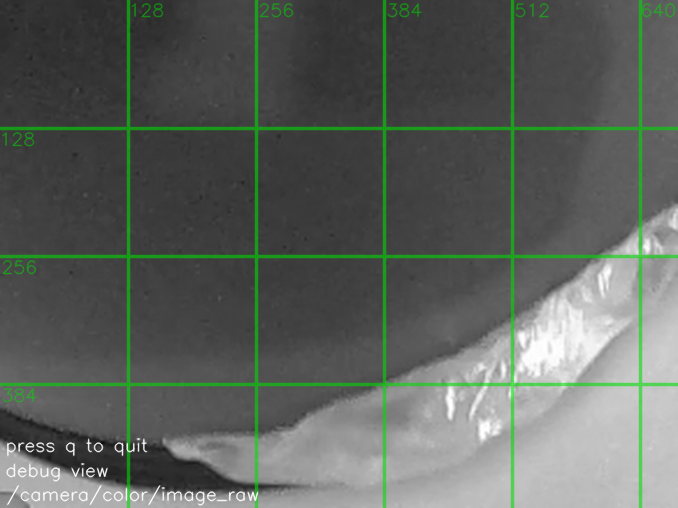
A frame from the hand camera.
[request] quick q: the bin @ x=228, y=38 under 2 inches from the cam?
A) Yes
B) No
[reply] B
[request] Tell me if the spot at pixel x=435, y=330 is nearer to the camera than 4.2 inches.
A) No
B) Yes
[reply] A
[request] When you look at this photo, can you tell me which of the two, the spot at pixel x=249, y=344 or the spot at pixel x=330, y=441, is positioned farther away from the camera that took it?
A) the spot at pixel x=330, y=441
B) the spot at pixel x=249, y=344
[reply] A
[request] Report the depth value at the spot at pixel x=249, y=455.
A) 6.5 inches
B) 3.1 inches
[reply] A
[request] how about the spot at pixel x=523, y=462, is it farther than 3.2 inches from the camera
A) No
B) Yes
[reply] B
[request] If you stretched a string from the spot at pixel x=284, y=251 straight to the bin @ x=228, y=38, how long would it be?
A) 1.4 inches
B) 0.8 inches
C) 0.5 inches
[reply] A
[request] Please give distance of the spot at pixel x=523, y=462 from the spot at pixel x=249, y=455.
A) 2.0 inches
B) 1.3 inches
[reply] A
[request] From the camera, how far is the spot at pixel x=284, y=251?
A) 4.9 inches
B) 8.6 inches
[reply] A
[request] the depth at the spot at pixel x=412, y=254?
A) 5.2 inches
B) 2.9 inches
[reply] A
